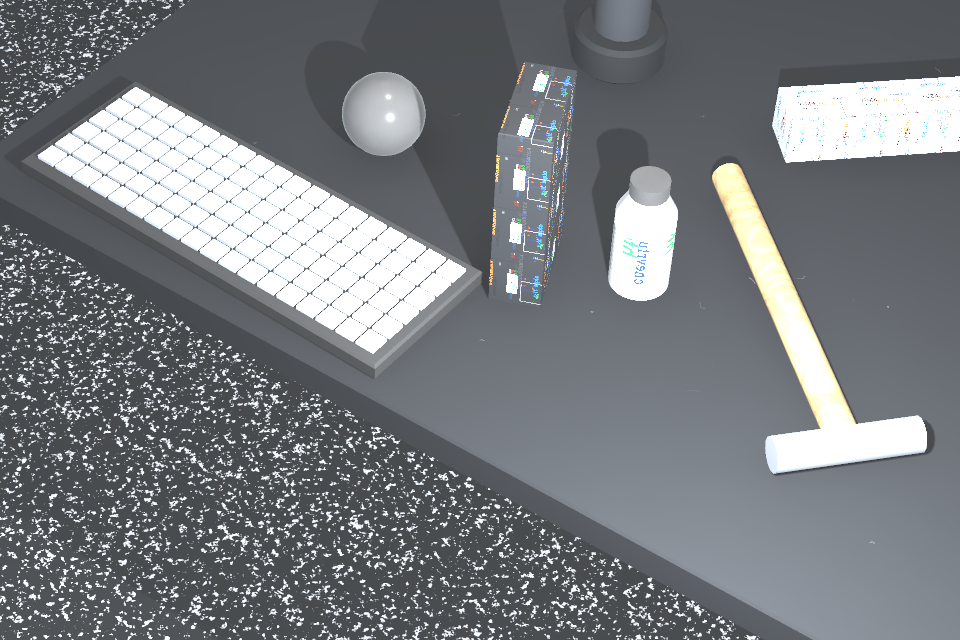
the box at x=531, y=183 observed depth	153 cm
further back: the spot at pixel x=268, y=373 or the keyboard at x=255, y=227	The spot at pixel x=268, y=373
d(the spot at pixel x=268, y=373, the ball at x=383, y=113)	97 cm
